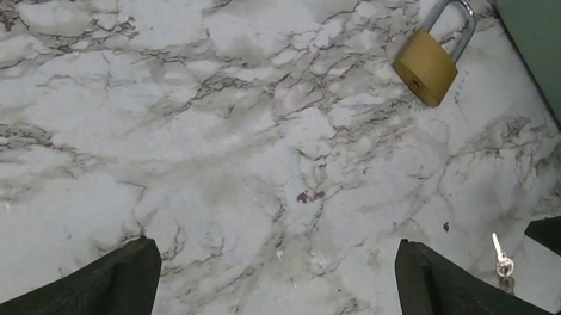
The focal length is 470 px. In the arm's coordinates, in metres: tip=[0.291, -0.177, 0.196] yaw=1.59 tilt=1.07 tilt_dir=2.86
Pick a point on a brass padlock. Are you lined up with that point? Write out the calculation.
Brass padlock: pixel (425, 65)
Spot straight below the gripper: (156, 251)
Gap right in the picture ~ 0.218 m
Gap up in the picture ~ 0.160 m
Picture right, in the arm's axes = (cos(yaw), sin(yaw)) = (cos(1.59), sin(1.59)) = (-0.019, 1.000)
Picture up, in the arm's axes = (-sin(yaw), cos(yaw)) = (-1.000, -0.019)
Move = gap right * picture right + gap up * picture up = 0.218 * (-0.019, 1.000) + 0.160 * (-1.000, -0.019) = (-0.164, 0.215) m
Goal = tip + move = (0.291, -0.177) + (-0.164, 0.215) = (0.127, 0.038) m
Distance to move = sqrt((-0.164)**2 + 0.215**2) = 0.270 m
Lined up (within 0.02 m)? 0.270 >= 0.02, so no
